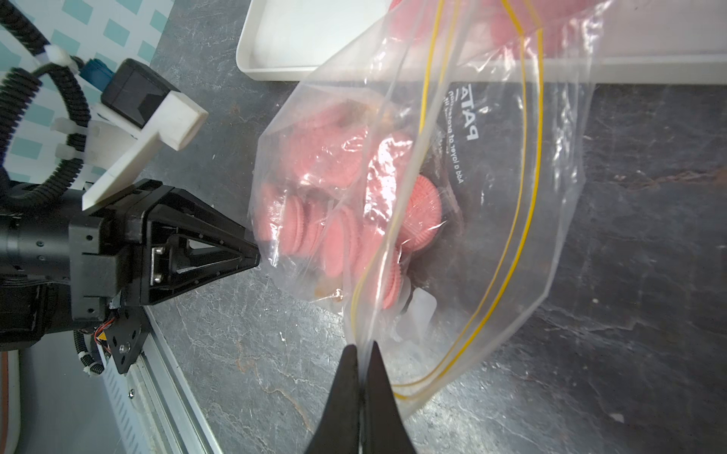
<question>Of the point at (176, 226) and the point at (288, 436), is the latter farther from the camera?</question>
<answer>Yep.</answer>
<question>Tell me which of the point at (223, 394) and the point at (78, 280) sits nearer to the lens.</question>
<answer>The point at (78, 280).</answer>
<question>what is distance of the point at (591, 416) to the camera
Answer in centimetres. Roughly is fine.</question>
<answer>12 centimetres.</answer>
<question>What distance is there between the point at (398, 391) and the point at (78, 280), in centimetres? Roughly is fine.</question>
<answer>20 centimetres.</answer>
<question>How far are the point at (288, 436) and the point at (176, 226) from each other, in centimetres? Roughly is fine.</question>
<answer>17 centimetres.</answer>
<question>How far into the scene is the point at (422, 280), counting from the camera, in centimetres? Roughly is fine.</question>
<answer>17 centimetres.</answer>
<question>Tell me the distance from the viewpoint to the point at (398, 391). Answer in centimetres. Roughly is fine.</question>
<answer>16 centimetres.</answer>
